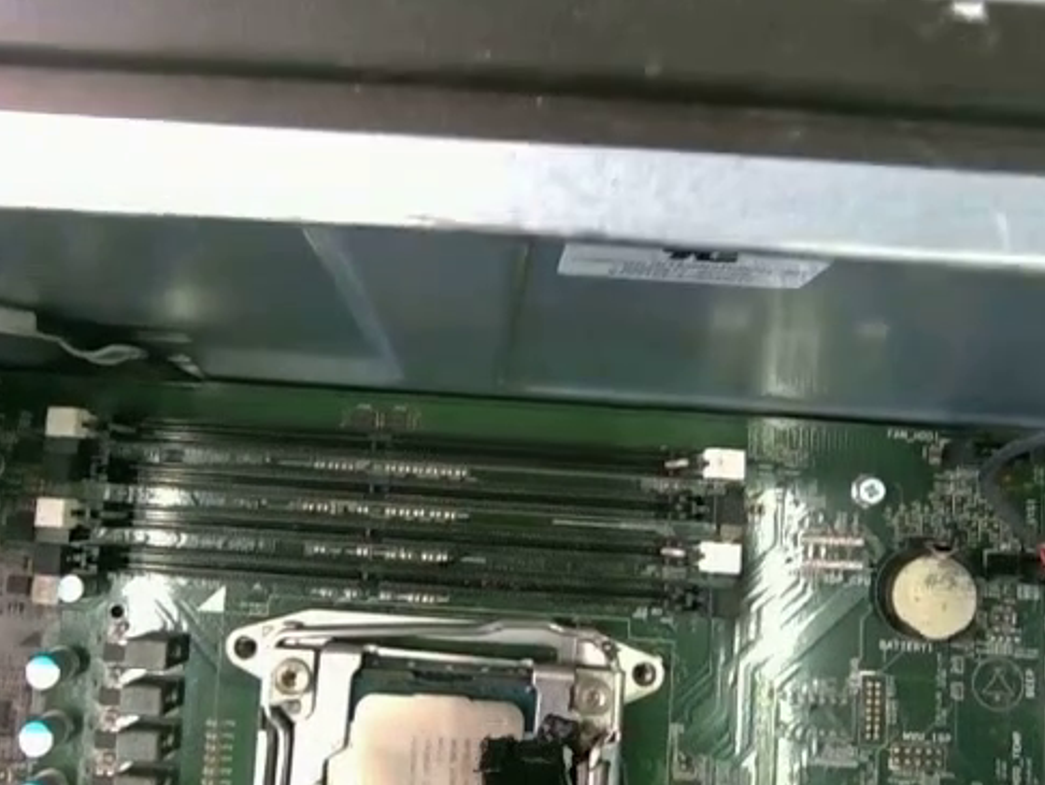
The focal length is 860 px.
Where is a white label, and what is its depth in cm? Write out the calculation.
Pixel: (585, 261)
Edges: (560, 259), (815, 275)
Span in the image = √((815 − 560)² + (275 − 259)²) = 256 px
True span ≈ 3.0 cm
Distance from the camera = focal length × true span ÷ span in the image = 860 × 3.0 ÷ 256 = 10.1 cm
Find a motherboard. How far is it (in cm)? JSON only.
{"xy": [125, 637], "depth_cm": 20.3}
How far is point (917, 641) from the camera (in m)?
0.203
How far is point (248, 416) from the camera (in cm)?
20.7
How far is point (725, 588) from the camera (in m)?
0.190
